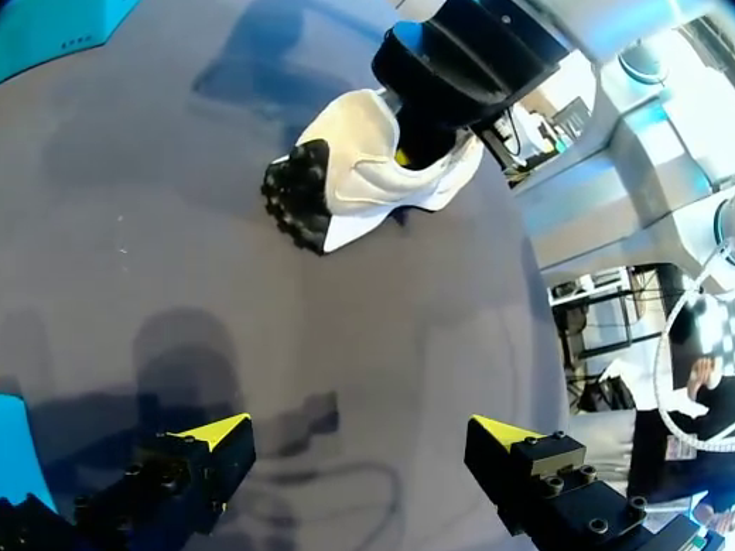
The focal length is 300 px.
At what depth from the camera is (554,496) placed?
46mm

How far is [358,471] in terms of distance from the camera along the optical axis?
0.19 metres

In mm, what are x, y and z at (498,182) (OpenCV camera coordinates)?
(222, -162, 460)

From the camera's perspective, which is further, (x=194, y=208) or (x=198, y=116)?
(x=198, y=116)

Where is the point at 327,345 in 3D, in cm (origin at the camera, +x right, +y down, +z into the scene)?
(-3.0, 5.2, 21.6)

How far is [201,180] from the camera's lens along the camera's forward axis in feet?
0.67

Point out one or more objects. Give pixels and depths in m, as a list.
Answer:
- shoe [351, 187]: 0.188 m

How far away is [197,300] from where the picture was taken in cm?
17.8

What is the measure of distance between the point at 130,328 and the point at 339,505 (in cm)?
19.6

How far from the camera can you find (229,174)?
0.22 metres

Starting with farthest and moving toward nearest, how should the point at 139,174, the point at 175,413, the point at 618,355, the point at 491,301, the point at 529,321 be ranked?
the point at 618,355 → the point at 529,321 → the point at 491,301 → the point at 139,174 → the point at 175,413

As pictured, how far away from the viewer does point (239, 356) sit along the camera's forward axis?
18.1cm

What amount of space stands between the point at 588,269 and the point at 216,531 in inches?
36.25

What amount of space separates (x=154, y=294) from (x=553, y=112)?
3207mm

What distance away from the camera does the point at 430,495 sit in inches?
8.45

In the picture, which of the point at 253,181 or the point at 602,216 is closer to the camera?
the point at 253,181

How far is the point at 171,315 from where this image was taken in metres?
0.17

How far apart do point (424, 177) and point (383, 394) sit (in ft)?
0.57
